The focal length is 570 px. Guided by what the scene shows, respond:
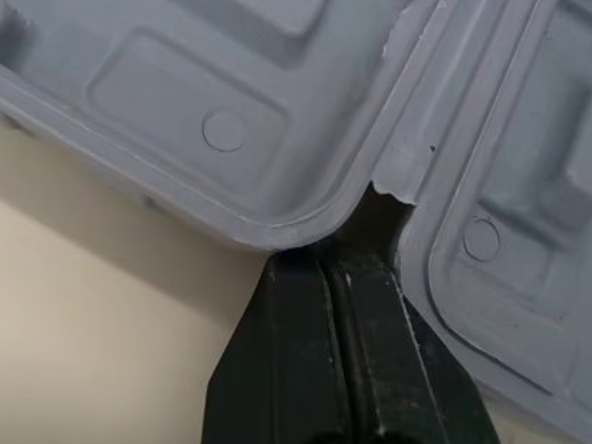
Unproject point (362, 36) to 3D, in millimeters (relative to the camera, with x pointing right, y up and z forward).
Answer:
(13, 36, 108)

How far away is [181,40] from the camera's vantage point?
101 millimetres

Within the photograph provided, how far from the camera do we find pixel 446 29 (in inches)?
3.96

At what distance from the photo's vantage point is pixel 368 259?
83 mm

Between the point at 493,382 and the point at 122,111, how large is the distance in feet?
0.240

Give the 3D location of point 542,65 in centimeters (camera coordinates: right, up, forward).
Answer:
(4.9, 3.1, 11.3)

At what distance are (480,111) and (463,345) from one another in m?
0.039

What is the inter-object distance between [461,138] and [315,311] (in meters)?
0.042

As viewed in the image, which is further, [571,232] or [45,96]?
[571,232]

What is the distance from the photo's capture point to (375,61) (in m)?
0.107

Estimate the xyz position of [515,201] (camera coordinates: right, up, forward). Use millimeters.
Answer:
(40, 4, 105)

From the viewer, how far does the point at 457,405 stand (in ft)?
0.205

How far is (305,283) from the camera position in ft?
0.254

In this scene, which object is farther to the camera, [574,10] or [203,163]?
[574,10]

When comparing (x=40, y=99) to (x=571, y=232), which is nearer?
(x=40, y=99)

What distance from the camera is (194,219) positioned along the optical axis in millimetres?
82

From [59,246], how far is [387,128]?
0.192 feet

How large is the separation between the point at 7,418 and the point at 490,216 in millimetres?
88

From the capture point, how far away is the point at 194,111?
9.9 centimetres

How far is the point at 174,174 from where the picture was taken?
8.2 centimetres
